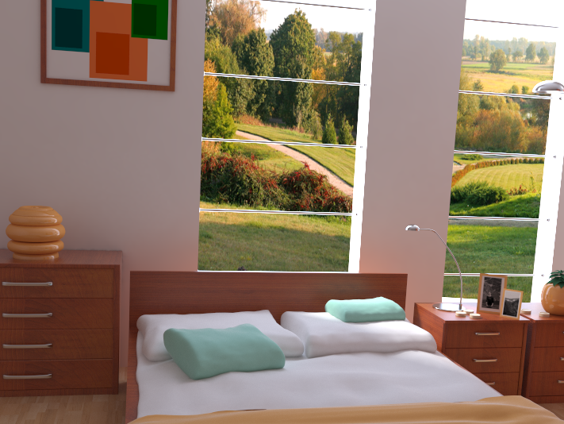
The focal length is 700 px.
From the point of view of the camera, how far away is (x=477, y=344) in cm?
332

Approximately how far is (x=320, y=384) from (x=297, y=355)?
414mm

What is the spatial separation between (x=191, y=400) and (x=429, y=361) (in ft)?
3.56

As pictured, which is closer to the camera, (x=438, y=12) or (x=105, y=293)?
(x=105, y=293)

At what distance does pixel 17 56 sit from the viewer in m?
3.44

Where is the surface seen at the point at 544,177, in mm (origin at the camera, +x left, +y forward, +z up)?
(-1588, 4256, 208)

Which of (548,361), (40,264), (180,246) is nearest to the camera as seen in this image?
(40,264)

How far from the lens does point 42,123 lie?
137 inches

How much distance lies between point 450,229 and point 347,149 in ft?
3.67

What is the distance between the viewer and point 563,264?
4.15 meters

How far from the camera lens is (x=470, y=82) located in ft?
19.3

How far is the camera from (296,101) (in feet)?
19.2

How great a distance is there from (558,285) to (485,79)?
9.30ft

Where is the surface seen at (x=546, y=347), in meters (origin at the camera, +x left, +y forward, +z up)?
(-1.29, 3.40, -0.66)

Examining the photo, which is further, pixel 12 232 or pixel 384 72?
pixel 384 72

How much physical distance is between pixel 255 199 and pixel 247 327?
2989mm

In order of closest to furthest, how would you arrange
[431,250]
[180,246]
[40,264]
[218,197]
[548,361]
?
[40,264], [548,361], [180,246], [431,250], [218,197]

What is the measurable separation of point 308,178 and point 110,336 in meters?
2.98

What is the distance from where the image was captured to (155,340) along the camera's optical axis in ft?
9.45

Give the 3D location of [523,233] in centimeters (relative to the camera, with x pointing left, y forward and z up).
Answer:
(-205, 593, -19)

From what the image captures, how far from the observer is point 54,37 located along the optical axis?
3.46 m

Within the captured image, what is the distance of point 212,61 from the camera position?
5.67 meters

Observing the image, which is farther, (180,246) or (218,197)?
(218,197)
